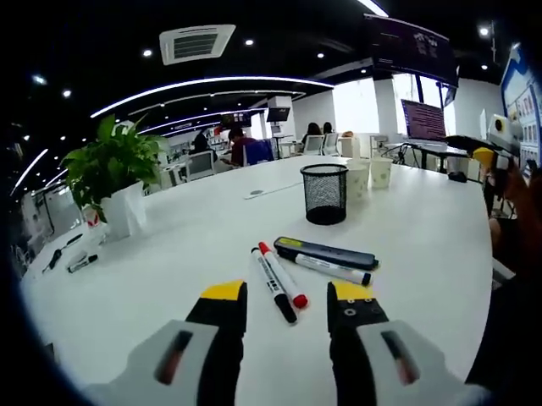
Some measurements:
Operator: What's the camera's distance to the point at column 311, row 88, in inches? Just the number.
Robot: 200.3
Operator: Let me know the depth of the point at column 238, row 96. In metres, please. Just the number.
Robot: 5.087
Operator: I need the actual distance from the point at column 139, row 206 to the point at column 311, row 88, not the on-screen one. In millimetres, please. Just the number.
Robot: 6319
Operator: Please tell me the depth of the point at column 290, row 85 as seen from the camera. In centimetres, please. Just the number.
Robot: 477.6
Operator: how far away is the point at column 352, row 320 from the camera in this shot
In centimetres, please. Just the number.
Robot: 6.5
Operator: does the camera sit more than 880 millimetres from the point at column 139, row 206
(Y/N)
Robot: N
